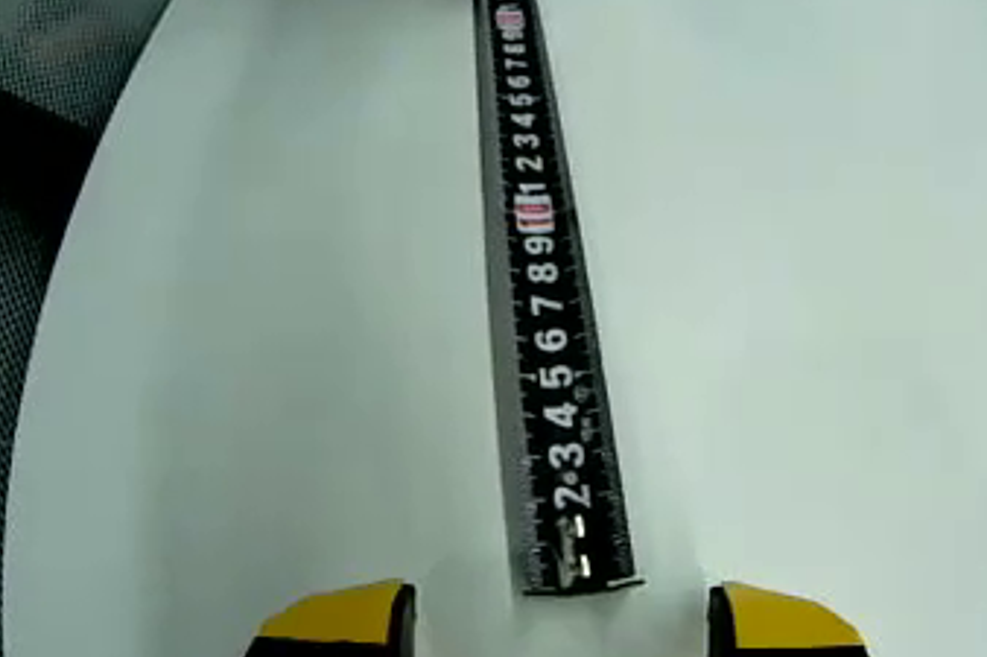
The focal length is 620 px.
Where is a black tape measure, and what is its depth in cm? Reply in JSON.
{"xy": [570, 532], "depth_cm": 12.6}
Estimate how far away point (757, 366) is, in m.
0.157
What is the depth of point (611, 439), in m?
0.141
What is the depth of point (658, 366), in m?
0.158
